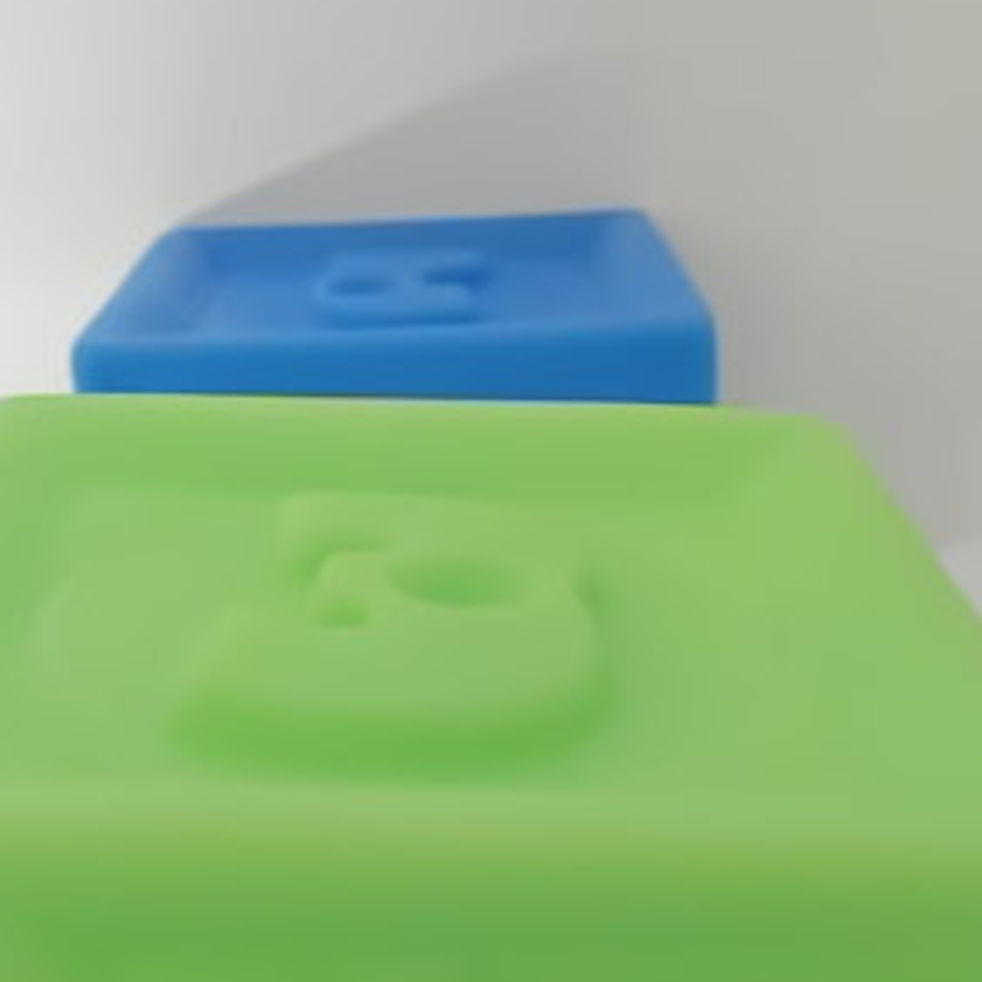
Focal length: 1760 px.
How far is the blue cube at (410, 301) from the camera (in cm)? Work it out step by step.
Real span ≈ 5.4 cm
Edges: (114, 296), (705, 307)
Span in pixels = √((705 - 114)² + (307 - 296)²) = 591 px
Distance from the camera = focal length · real span / span in pixels = 1760 · 5.4 / 591 = 16.1 cm
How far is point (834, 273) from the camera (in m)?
0.19
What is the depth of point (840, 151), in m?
0.19
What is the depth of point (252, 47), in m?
0.18
